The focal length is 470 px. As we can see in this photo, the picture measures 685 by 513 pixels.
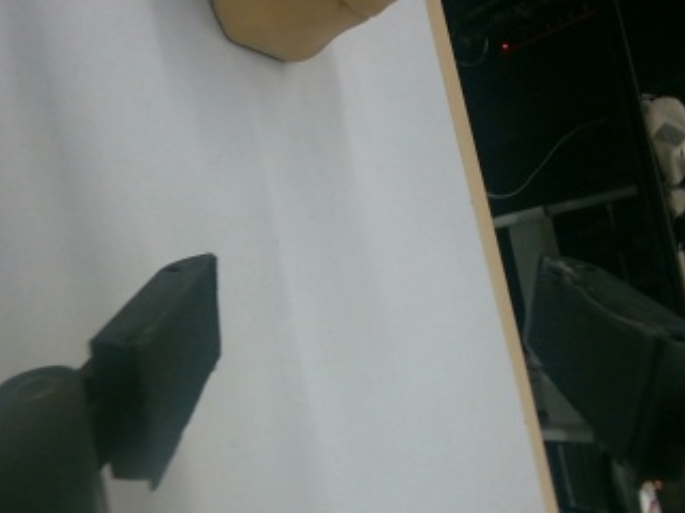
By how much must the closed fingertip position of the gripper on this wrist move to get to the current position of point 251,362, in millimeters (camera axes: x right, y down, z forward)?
(-45, 39, 86)

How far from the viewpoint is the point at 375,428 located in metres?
0.25

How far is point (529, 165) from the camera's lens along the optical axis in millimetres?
1630

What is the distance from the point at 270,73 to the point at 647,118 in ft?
2.81

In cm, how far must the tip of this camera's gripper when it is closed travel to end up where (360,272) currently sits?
15.7

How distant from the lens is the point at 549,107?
154.5cm

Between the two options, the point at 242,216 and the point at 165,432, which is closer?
the point at 165,432

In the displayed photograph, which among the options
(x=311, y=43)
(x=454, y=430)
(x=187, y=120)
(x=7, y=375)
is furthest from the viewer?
(x=454, y=430)

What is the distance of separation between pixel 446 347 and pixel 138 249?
226 mm

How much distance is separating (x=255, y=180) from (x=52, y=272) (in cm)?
10.0

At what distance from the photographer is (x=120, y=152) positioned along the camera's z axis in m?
0.17

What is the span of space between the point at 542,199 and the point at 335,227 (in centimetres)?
149.4

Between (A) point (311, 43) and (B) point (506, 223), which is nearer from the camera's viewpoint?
(A) point (311, 43)

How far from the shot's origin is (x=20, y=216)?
14.2 cm

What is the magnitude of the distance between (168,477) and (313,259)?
0.12 metres

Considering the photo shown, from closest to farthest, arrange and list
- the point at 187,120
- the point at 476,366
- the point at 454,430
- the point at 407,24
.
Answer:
the point at 187,120 → the point at 454,430 → the point at 476,366 → the point at 407,24

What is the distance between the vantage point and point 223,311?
193mm

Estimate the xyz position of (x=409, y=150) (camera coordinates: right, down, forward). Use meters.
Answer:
(0.050, -0.078, 0.346)

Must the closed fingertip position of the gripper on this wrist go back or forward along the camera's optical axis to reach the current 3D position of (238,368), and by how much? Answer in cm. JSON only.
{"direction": "forward", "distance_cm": 8.0}

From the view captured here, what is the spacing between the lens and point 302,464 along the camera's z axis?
0.681ft

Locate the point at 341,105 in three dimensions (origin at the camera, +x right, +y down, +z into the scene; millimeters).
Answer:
(-1, -94, 289)

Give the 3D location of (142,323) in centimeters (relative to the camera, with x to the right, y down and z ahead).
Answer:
(-3.0, 1.0, 6.9)

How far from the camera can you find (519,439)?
38.9 centimetres

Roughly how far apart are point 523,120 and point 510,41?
27.6 centimetres

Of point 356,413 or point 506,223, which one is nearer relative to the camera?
point 356,413

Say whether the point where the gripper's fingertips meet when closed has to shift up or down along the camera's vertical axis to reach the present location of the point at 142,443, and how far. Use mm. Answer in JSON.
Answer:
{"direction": "down", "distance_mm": 21}

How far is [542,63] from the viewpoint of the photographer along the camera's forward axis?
1.56 meters
